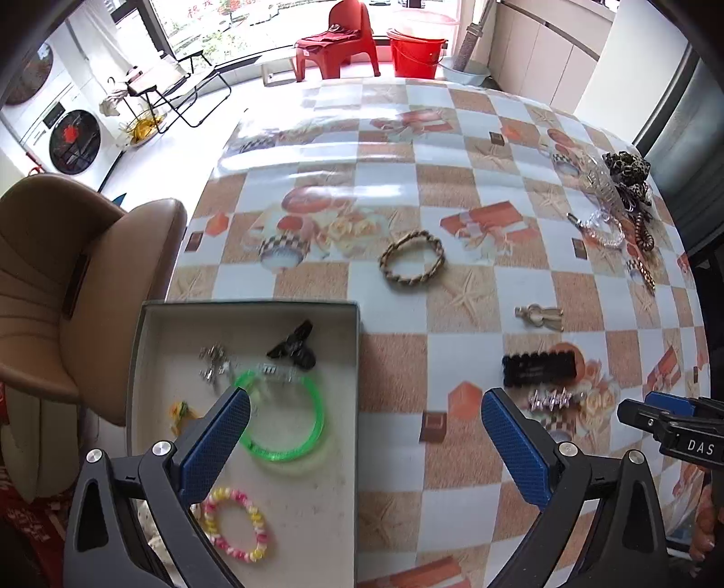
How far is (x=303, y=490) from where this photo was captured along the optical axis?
183 mm

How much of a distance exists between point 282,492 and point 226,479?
0.172ft

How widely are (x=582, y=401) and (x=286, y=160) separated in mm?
414

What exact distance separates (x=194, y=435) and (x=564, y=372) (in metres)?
0.265

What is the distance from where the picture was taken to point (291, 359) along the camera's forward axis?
0.204 m

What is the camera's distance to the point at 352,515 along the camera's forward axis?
6.94 inches

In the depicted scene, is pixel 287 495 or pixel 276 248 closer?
pixel 287 495

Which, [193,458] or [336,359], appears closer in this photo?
[193,458]

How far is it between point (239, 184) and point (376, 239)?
0.186 metres

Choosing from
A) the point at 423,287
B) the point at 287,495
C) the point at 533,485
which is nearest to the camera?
the point at 533,485

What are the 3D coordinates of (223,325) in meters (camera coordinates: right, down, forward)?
(-0.128, 0.014, 0.228)

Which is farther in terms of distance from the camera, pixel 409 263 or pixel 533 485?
pixel 409 263

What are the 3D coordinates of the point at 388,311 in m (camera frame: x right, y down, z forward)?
(0.020, 0.002, 0.232)

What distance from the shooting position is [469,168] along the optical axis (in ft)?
0.915

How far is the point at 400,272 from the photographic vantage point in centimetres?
24.2

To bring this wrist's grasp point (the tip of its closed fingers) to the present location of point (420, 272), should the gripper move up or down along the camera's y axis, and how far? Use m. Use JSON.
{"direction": "up", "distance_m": 0.067}

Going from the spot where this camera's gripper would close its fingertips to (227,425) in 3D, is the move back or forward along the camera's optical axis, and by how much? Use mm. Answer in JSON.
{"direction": "back", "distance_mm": 44}

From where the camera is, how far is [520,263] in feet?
0.787

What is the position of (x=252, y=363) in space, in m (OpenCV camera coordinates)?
(-0.094, 0.045, 0.217)

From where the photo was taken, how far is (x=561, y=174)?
0.912ft

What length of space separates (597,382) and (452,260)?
0.640ft

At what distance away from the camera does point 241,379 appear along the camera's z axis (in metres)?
0.199

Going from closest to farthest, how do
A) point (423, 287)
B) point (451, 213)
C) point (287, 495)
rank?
point (287, 495) → point (423, 287) → point (451, 213)

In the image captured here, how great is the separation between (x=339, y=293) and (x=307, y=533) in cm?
20.9

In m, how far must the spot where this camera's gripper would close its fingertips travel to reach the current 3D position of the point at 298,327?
0.099

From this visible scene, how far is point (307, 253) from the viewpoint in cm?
25.3

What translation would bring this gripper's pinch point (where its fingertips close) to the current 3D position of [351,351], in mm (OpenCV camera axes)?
(-10, -2, 89)
